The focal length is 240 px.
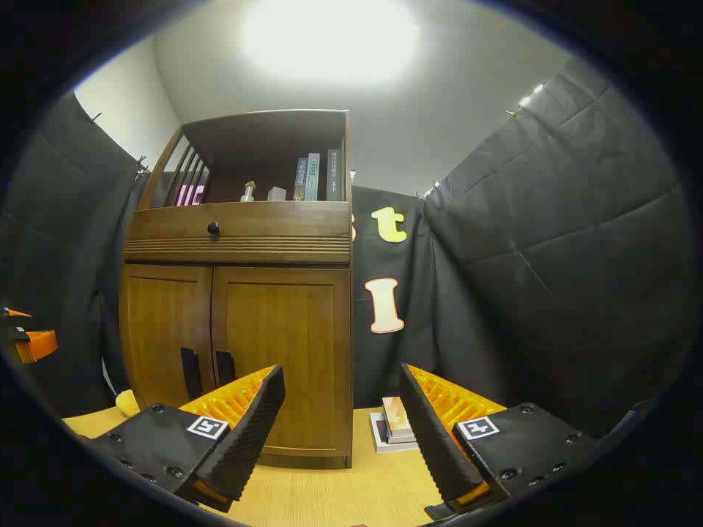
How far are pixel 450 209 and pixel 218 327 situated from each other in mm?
1150

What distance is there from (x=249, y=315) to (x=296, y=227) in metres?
0.216

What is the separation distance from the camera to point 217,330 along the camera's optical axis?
38.3 cm

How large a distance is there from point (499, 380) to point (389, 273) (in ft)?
2.694

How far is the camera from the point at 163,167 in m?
0.475

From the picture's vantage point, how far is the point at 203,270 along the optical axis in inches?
15.81

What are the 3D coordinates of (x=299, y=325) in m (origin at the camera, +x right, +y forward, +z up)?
(-0.094, 0.409, -0.128)

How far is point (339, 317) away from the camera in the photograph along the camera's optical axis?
42.1 centimetres

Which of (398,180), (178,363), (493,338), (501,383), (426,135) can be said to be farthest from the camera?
(398,180)

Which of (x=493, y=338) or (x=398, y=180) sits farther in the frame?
(x=398, y=180)

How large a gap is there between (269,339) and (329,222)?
283mm

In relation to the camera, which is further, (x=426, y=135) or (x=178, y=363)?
(x=426, y=135)

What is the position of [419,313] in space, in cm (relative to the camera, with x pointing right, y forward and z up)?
(36.3, 117.6, -29.8)

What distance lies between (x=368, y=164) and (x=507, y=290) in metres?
1.175

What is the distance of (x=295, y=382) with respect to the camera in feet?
1.261

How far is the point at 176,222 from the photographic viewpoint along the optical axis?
16.07 inches

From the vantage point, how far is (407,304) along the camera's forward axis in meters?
1.192

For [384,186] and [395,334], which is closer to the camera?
[395,334]

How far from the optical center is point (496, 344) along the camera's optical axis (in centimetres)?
72.5

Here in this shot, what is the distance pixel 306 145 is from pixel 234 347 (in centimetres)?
73.4

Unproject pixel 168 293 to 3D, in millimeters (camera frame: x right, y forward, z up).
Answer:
(-380, 375, -67)

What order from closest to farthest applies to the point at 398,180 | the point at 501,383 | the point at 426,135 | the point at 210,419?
the point at 210,419, the point at 501,383, the point at 426,135, the point at 398,180

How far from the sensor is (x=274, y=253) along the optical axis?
0.429 m
